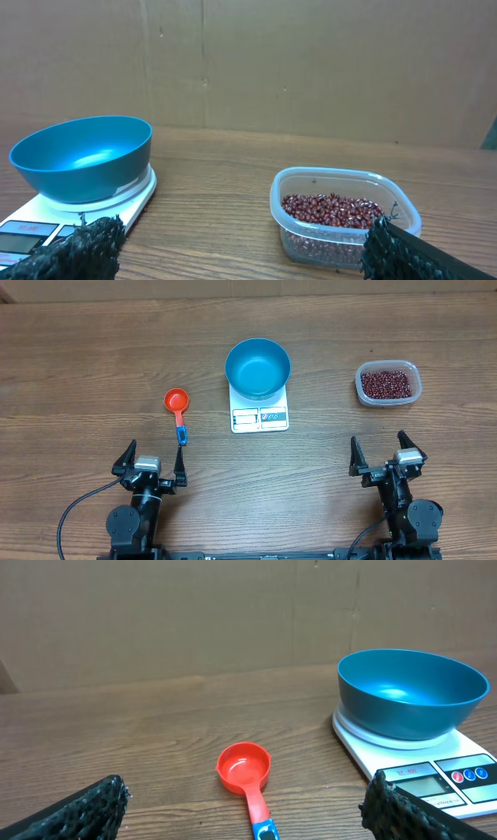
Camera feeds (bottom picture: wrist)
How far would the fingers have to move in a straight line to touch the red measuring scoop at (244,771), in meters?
0.224 m
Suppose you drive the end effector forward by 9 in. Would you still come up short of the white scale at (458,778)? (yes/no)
no
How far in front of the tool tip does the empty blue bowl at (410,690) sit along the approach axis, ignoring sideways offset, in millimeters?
283 mm
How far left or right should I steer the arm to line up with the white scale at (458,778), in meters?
right: 0.232 m
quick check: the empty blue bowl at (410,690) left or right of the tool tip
right
